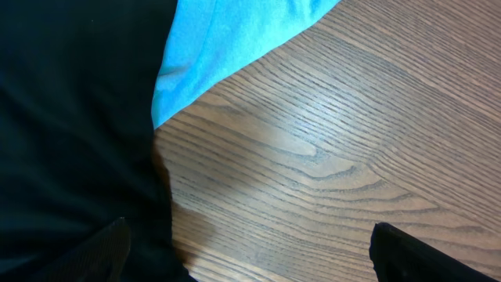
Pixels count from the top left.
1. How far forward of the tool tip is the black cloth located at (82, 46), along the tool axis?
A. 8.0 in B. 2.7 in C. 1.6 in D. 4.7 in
D
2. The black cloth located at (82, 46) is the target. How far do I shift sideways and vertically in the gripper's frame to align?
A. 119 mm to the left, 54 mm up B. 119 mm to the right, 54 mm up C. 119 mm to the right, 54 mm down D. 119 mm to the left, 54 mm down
A
